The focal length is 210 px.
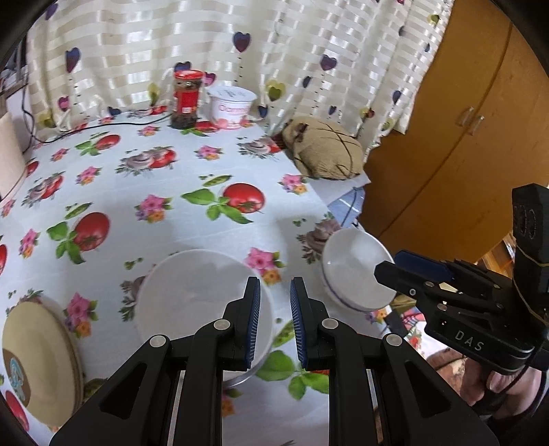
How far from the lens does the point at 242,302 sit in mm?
94

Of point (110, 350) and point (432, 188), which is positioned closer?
point (110, 350)

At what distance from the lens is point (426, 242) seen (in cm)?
76.5

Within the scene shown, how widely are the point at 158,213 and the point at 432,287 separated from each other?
0.318 metres

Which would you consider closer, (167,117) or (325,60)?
(167,117)

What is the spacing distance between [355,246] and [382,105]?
720 mm

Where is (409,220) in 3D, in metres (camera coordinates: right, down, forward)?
(0.624, -0.044, 0.821)

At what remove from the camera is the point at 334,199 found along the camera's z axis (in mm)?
680

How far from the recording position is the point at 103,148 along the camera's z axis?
0.314 meters

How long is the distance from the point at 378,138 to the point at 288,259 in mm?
832

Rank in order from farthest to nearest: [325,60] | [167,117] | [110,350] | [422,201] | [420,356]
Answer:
[422,201] → [325,60] → [167,117] → [110,350] → [420,356]

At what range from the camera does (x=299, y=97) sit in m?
0.584

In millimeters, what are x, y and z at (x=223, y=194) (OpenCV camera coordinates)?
(-77, -57, 323)

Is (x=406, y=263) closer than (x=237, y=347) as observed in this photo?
No

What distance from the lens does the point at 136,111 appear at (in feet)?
1.380

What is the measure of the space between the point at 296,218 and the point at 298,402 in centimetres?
26.2

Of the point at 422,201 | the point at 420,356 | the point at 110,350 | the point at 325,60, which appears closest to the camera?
the point at 420,356

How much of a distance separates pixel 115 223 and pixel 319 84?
2.471 ft

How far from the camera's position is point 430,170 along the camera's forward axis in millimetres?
671

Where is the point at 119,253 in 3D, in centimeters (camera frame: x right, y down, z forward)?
(-19.5, 2.9, 21.5)

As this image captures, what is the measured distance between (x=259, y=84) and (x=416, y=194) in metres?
0.761

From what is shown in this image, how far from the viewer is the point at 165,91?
1.354 ft

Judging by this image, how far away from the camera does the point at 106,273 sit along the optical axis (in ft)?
0.637
